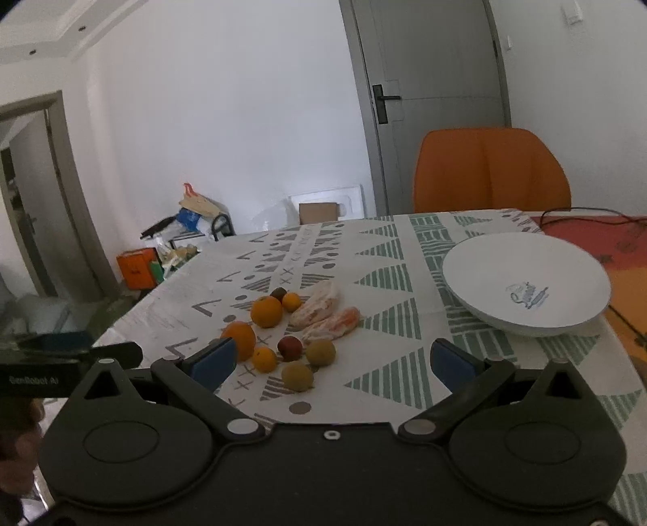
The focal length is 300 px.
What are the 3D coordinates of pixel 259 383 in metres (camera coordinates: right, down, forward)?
(-0.071, 0.111, 0.268)

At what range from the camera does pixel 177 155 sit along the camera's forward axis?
1.869 m

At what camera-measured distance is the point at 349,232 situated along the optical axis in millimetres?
563

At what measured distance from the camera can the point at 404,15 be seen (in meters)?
1.231

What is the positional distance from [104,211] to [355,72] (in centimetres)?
239.2

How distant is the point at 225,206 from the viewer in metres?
1.997

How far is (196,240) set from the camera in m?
1.930

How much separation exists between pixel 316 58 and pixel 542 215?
1.565m

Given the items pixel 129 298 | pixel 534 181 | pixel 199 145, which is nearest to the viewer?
pixel 534 181

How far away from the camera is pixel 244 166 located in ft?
6.053

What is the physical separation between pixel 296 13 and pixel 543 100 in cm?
145.4

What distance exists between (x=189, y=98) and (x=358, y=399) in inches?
85.21

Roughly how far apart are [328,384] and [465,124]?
1722 millimetres

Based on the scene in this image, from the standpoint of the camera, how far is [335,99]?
5.126 ft

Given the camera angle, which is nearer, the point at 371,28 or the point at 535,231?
the point at 535,231

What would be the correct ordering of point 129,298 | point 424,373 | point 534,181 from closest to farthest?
point 424,373, point 534,181, point 129,298

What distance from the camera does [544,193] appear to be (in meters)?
0.675

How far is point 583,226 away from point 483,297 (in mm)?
351

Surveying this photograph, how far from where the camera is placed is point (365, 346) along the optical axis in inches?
11.43

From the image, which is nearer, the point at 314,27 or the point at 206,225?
the point at 314,27

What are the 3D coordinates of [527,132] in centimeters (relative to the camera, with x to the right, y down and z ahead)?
(58.1, -40.2, 69.6)

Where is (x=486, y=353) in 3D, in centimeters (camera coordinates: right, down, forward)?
(14.3, 8.0, 24.7)

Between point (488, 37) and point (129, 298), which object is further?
point (129, 298)
